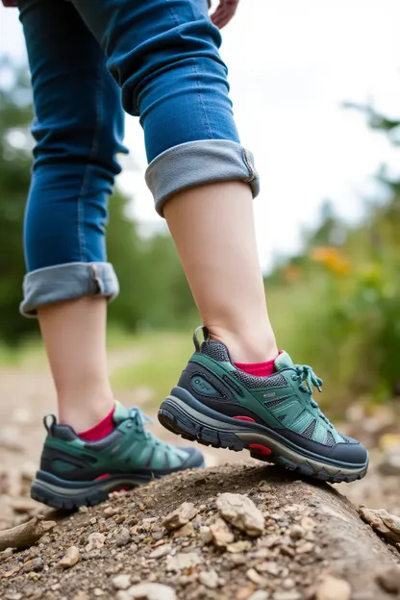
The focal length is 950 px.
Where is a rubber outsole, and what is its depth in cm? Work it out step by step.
Position in the image: (246, 438)
Edges: (160, 410), (358, 479)
Span in pixels = sqrt((358 - 160)**2 + (479 - 410)**2) = 210 px
Actual span ~ 26.8 cm
Distance = focal length * actual span / span in pixels = 950 * 26.8 / 210 = 121.2 cm
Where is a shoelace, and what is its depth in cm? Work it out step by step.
Position in the image: (308, 386)
Edges: (300, 364), (331, 428)
Span in pixels = sqrt((331 - 300)**2 + (428 - 364)**2) = 71 px
Actual span ~ 9.4 cm
Distance = focal length * actual span / span in pixels = 950 * 9.4 / 71 = 125.8 cm
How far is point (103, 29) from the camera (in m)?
1.24
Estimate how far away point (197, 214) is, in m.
1.19
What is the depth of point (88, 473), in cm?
148.6
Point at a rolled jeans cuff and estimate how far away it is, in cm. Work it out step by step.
Position in the image: (199, 167)
Edges: (146, 177), (252, 159)
Span in pixels = sqrt((252 - 146)**2 + (177 - 159)**2) = 108 px
Actual span ~ 13.4 cm
Distance = focal length * actual span / span in pixels = 950 * 13.4 / 108 = 117.9 cm
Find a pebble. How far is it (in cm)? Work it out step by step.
Position in the image: (147, 592)
Edges: (117, 593), (174, 591)
Span in pixels = sqrt((174 - 117)**2 + (593 - 591)**2) = 57 px
Actual span ~ 6.1 cm
Distance = focal length * actual span / span in pixels = 950 * 6.1 / 57 = 101.7 cm
